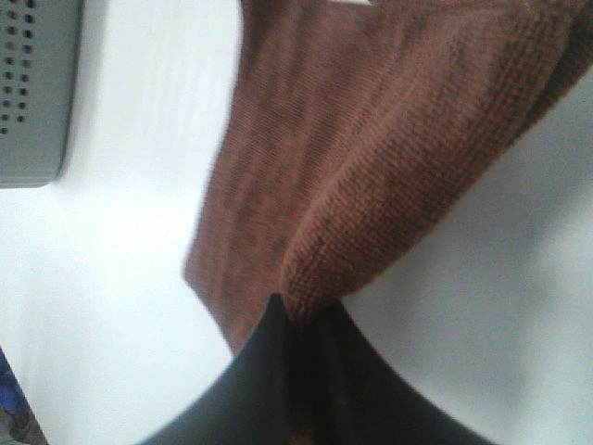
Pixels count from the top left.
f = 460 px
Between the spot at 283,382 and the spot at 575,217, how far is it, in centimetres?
10.7 centimetres
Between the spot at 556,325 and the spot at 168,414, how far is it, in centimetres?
23.6 centimetres
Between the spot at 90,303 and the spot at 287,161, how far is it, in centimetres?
22.7 centimetres
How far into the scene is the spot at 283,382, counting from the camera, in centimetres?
7.8 centimetres
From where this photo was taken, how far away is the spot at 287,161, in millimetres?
201 millimetres
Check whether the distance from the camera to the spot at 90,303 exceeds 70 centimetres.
no
